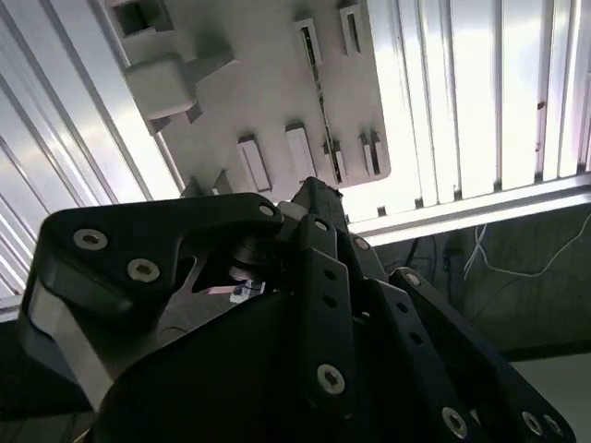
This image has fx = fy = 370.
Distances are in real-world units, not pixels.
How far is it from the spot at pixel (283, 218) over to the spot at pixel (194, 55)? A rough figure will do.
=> 26 centimeters
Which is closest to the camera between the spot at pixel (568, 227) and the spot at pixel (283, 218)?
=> the spot at pixel (283, 218)
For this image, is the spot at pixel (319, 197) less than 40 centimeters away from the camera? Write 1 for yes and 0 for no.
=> 1
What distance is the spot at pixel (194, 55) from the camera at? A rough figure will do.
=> 31 centimeters
